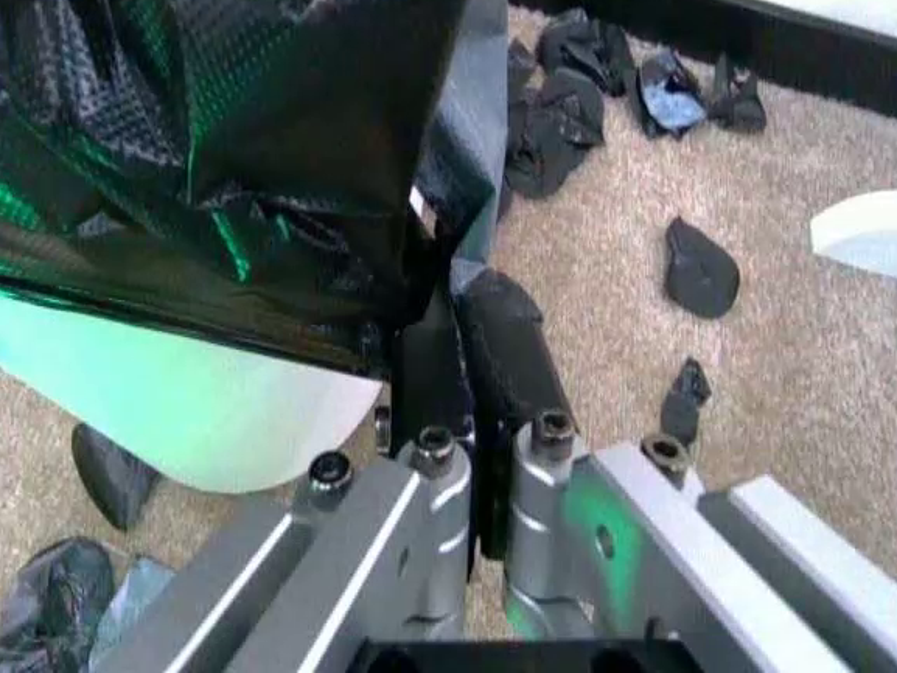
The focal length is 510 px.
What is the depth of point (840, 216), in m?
0.392
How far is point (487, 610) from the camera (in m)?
0.287
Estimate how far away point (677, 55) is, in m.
0.478
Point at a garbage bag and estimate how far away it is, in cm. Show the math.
Pixel: (62, 588)
Opposite edges: (9, 594), (95, 627)
Size in pixels = sqrt((95 - 9)^2 + (627 - 594)^2) = 92 px
Real size ≈ 5.2 cm
Depth = focal length * real size / size in pixels = 510 * 5.2 / 92 = 28.8 cm
